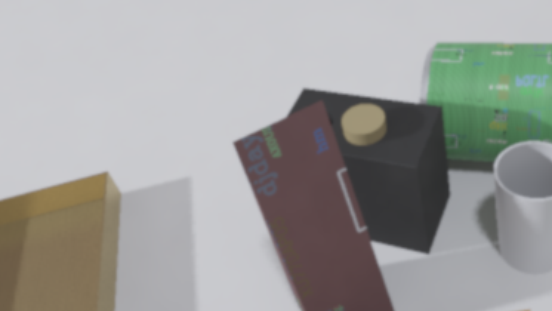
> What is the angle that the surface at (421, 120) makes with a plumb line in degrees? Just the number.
90
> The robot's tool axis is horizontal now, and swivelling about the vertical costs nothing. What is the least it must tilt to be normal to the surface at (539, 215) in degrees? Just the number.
1
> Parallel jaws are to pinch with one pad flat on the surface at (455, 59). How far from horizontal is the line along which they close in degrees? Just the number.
86
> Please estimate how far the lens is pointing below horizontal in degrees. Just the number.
44
